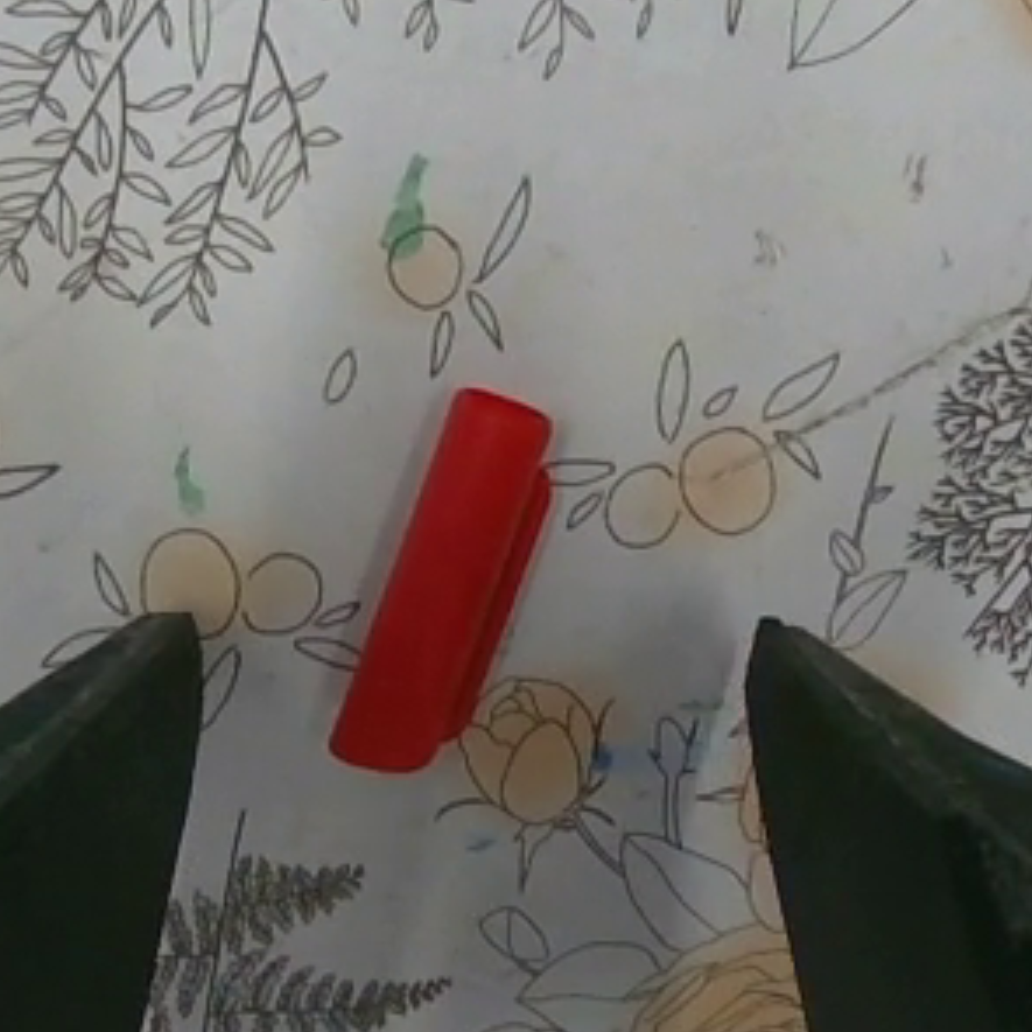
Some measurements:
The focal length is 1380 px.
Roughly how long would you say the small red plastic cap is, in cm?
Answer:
4.2 cm
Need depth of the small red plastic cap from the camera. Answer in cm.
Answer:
14.4 cm
